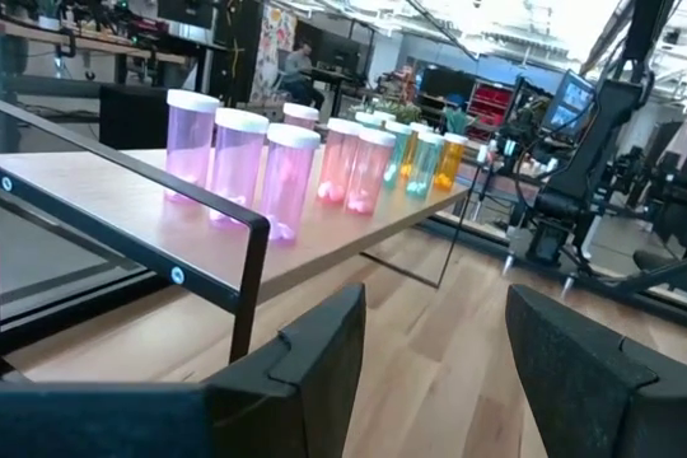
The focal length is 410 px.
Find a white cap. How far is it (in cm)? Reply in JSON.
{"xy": [190, 101], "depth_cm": 22.9}
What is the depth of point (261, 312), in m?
0.421
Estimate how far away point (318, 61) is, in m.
5.441
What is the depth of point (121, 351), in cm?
31.9
